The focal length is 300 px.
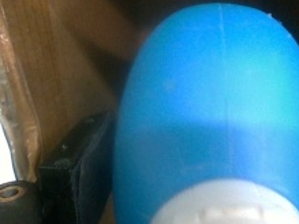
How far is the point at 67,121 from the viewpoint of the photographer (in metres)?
0.083

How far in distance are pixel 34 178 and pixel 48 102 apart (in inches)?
0.92

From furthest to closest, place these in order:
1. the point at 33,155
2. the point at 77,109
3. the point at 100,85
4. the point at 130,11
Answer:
1. the point at 130,11
2. the point at 100,85
3. the point at 77,109
4. the point at 33,155

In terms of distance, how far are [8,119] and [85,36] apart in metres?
0.053

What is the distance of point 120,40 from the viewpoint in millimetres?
165

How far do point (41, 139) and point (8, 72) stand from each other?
1.7cm

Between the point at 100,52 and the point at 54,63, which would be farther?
the point at 100,52

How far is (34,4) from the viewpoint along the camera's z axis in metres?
0.081

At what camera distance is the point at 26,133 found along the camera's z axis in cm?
7.4

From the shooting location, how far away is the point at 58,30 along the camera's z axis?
0.304 feet

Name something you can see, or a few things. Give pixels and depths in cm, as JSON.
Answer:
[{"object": "box", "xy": [55, 49], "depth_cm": 9.1}]

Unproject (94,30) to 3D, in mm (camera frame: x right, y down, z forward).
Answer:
(-22, -34, 125)

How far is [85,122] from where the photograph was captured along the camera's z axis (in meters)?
0.087

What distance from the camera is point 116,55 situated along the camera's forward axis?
0.156 metres

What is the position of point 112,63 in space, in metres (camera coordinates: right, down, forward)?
(-0.018, -0.024, 0.147)

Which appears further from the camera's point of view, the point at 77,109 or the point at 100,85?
the point at 100,85

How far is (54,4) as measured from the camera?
9.1cm
